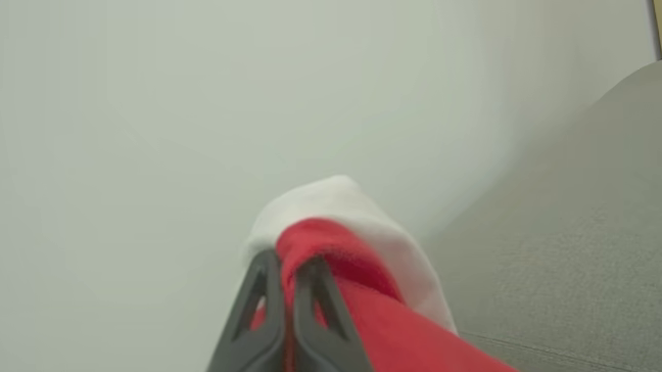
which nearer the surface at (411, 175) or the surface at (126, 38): the surface at (126, 38)
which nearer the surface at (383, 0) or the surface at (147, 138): the surface at (147, 138)
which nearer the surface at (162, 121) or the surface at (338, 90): the surface at (162, 121)
